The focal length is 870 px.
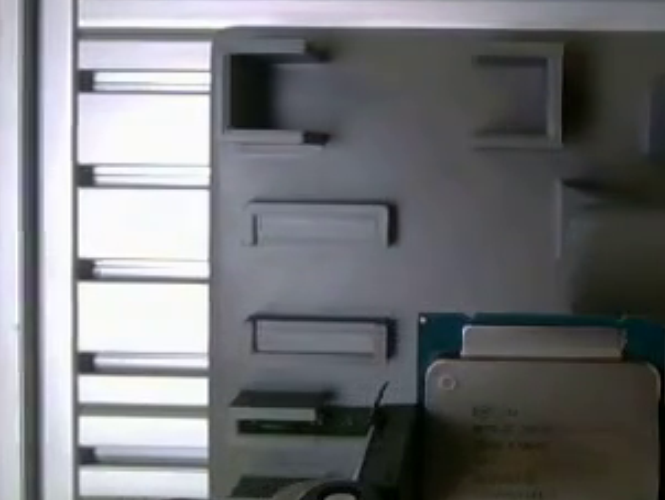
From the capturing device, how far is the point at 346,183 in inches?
14.04

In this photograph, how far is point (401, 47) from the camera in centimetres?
34.7

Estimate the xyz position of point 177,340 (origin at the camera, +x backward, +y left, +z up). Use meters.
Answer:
(-0.385, 0.064, -0.037)

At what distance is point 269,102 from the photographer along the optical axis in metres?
0.359

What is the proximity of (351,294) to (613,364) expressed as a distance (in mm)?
213

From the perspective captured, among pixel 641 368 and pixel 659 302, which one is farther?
pixel 659 302

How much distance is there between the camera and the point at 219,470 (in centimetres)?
38.0

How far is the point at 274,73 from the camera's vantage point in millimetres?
357

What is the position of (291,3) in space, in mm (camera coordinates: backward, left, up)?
(-358, 17, 102)

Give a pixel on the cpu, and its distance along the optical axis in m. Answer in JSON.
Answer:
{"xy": [540, 461], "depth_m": 0.157}

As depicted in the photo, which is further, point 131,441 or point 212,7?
point 131,441

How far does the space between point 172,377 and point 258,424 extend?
5.4 cm

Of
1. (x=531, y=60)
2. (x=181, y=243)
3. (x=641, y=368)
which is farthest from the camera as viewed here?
(x=181, y=243)

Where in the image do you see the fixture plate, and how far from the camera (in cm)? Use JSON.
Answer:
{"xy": [472, 128], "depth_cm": 34.5}

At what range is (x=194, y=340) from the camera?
384mm

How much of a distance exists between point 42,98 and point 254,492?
18.5 cm

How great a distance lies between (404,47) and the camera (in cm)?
34.7

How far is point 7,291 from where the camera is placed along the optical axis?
0.394 metres

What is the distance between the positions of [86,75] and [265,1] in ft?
0.268
